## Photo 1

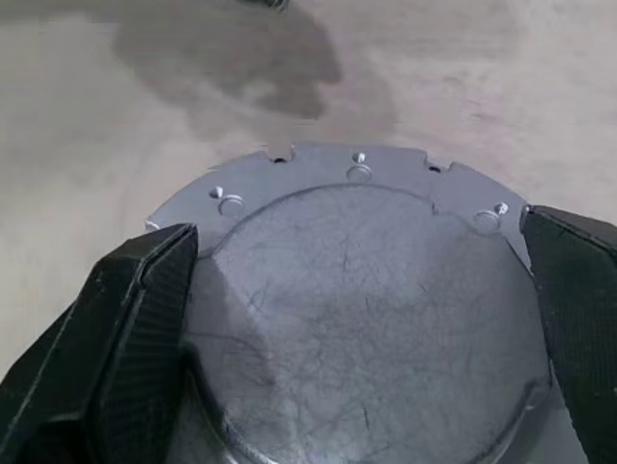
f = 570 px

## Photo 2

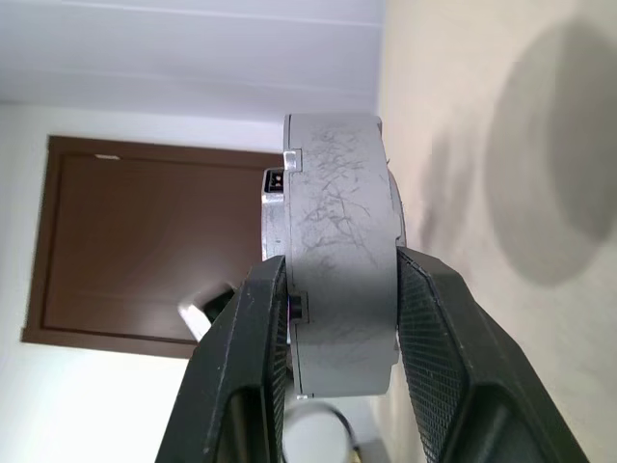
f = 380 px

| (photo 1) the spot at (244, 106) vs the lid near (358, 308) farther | the spot at (244, 106) |
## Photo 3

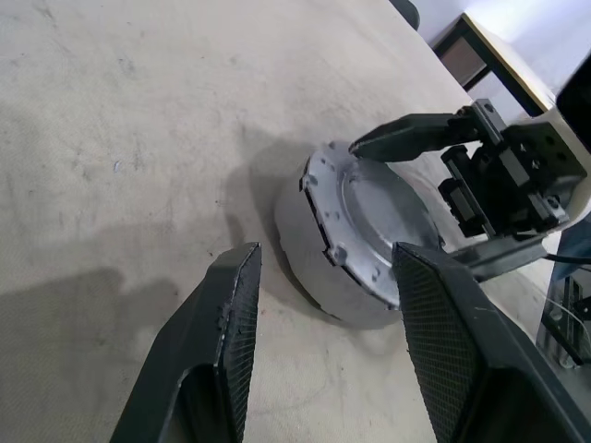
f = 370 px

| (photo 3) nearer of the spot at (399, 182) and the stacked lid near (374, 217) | the stacked lid near (374, 217) |
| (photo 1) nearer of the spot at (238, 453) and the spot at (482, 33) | the spot at (238, 453) |
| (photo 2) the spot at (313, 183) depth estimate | 9.9cm |
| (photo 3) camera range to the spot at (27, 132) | 12.7cm |
